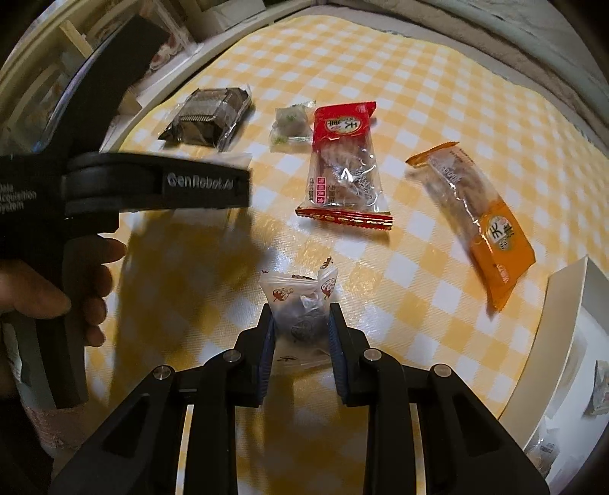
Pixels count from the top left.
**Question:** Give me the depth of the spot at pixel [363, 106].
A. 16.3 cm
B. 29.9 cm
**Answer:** A. 16.3 cm

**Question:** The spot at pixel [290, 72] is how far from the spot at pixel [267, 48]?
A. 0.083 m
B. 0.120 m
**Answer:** A. 0.083 m

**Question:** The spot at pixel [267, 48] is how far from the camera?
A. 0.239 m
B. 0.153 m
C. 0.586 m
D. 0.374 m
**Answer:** A. 0.239 m

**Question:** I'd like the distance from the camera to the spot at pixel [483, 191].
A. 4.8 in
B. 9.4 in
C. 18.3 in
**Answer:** A. 4.8 in

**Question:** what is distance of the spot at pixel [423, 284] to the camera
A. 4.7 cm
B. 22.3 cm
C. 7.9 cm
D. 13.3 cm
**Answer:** D. 13.3 cm

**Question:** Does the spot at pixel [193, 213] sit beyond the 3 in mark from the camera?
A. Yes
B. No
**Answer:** A. Yes

